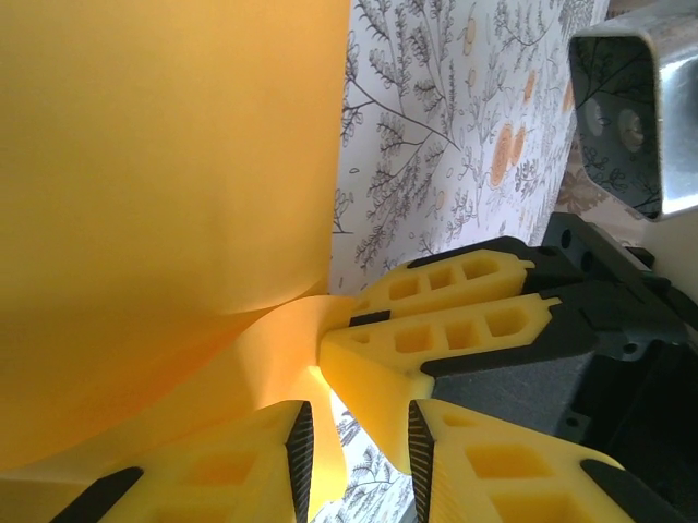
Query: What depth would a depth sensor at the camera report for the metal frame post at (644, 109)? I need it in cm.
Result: Roughly 8.8 cm.
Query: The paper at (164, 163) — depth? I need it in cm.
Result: Roughly 7.3 cm.
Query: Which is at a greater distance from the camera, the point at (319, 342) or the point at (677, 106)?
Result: The point at (319, 342).
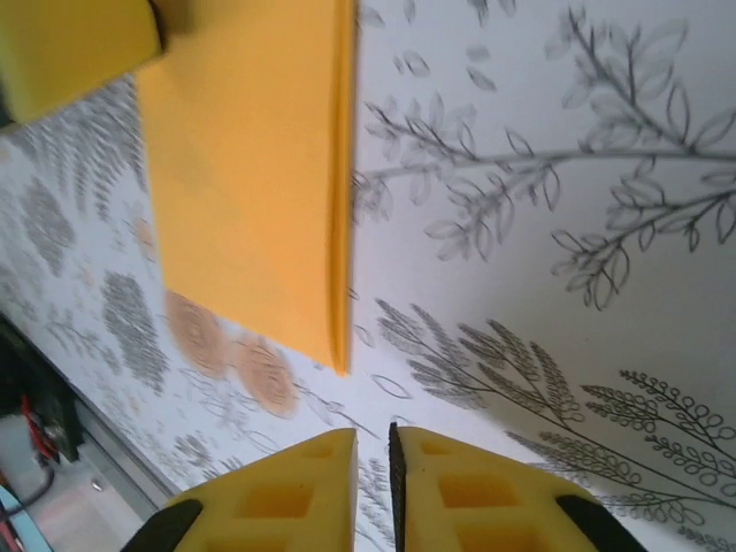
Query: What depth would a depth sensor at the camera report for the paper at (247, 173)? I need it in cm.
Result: Roughly 12.7 cm.
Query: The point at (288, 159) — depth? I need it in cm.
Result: Roughly 11.5 cm.
